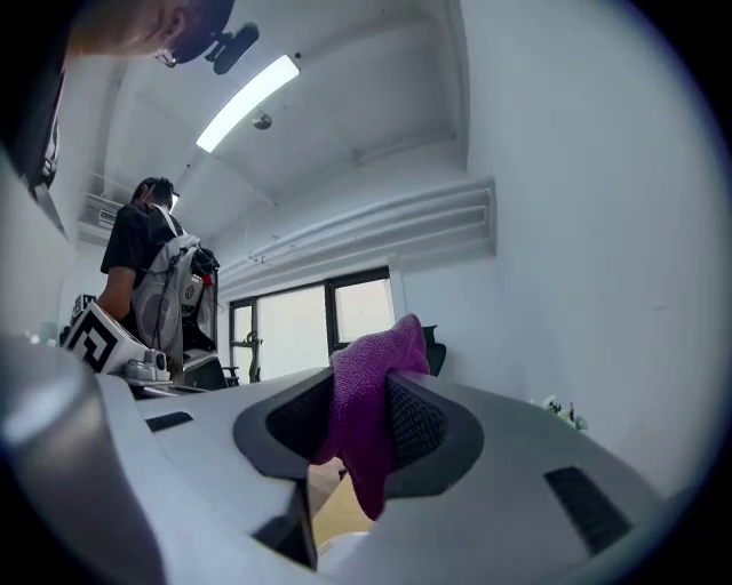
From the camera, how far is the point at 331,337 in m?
2.180

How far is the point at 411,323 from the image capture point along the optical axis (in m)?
0.122

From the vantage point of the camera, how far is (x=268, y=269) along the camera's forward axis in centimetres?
239.1

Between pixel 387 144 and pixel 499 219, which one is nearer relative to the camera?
pixel 499 219

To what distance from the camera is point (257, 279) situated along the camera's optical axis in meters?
2.609

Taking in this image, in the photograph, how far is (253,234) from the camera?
8.565ft

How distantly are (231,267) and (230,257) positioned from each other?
3.191ft

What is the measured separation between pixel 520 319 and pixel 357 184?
2.210 metres

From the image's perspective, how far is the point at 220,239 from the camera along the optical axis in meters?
3.204

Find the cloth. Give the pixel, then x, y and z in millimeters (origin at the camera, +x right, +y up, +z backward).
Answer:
[366, 400], at (2, -60, -83)

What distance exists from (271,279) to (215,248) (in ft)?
7.249

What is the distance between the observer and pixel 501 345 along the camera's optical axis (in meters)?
1.234

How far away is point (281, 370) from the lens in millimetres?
2436

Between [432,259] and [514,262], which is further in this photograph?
[432,259]

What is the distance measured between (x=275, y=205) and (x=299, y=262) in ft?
3.880

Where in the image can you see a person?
[128, 242]

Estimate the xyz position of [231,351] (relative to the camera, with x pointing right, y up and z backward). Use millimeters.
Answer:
(-2777, -1365, -3058)

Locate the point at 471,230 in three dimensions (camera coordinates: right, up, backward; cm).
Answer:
(111.2, 58.1, -154.3)

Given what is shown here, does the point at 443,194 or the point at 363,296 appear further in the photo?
the point at 363,296
